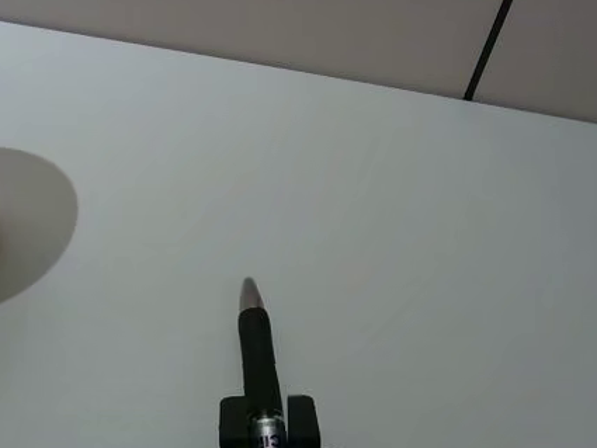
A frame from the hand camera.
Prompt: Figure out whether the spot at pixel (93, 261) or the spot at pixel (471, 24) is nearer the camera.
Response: spot at pixel (93, 261)

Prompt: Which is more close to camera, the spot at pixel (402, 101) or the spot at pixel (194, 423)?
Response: spot at pixel (194, 423)

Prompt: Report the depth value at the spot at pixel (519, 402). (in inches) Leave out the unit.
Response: 9.1

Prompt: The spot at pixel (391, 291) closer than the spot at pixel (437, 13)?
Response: Yes

